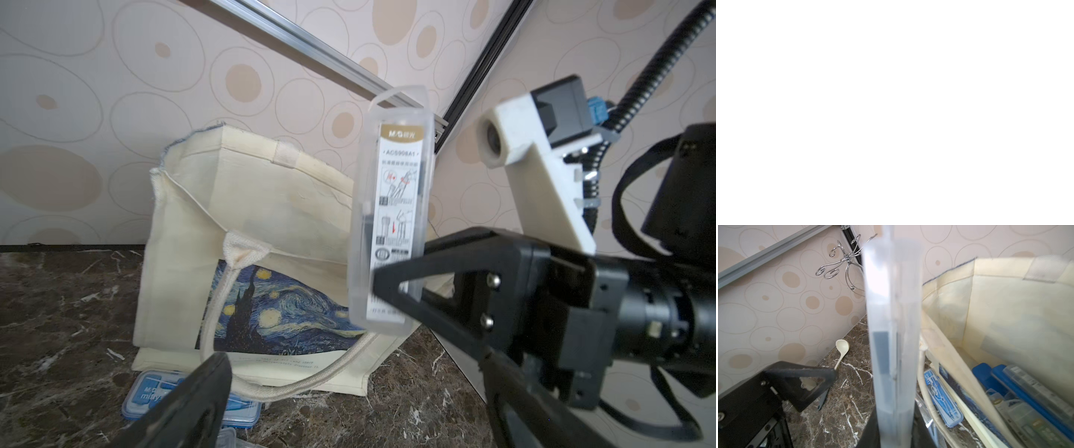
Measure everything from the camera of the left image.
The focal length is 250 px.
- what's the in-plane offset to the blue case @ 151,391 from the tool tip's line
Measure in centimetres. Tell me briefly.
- Jog 25.4 centimeters left and 22.8 centimeters down.
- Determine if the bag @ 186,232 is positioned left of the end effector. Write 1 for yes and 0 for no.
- 1
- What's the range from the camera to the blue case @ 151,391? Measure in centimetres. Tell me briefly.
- 31.2 centimeters or so.
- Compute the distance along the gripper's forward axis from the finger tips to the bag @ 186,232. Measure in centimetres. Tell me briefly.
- Looks like 14.6 centimeters.
